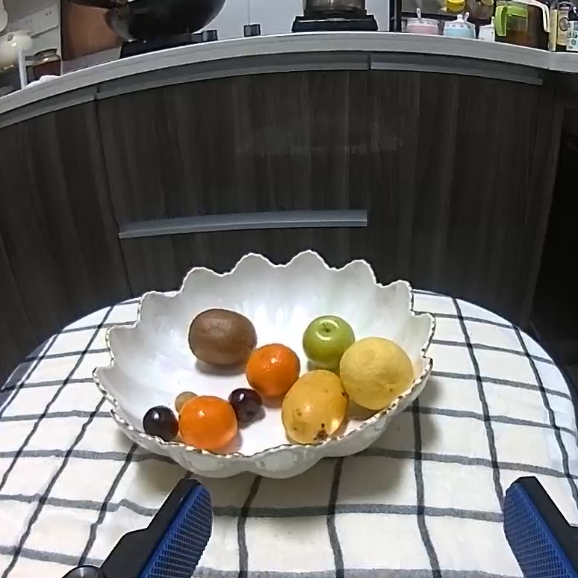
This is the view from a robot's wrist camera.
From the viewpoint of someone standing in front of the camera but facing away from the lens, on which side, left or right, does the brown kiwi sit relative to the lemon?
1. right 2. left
2
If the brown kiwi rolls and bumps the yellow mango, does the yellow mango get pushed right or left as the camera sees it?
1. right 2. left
1
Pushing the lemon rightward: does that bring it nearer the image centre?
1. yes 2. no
2
